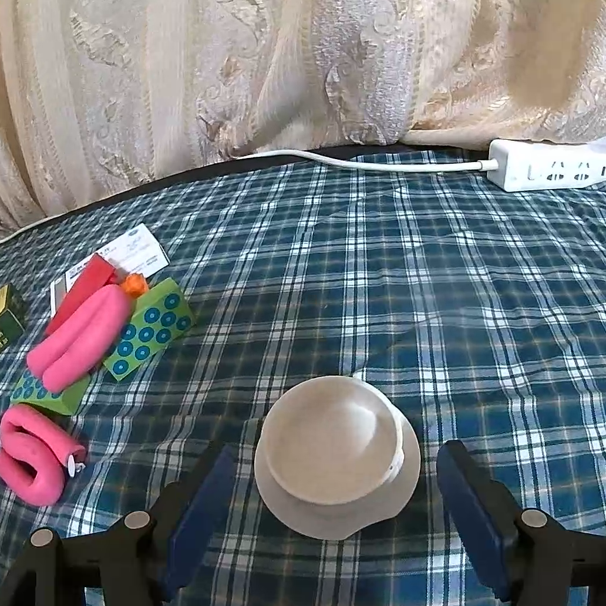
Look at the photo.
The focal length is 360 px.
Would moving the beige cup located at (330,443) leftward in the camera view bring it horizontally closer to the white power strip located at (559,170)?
No.
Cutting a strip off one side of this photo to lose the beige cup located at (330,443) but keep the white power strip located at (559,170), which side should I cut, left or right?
Left.
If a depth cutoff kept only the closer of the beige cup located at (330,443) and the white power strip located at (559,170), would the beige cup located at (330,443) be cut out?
No.
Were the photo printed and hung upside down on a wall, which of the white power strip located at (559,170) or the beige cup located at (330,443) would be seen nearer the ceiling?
The beige cup.
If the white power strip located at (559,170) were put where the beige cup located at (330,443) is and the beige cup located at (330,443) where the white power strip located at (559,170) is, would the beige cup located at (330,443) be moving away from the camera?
Yes.
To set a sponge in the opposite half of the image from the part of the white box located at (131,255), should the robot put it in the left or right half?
Right.
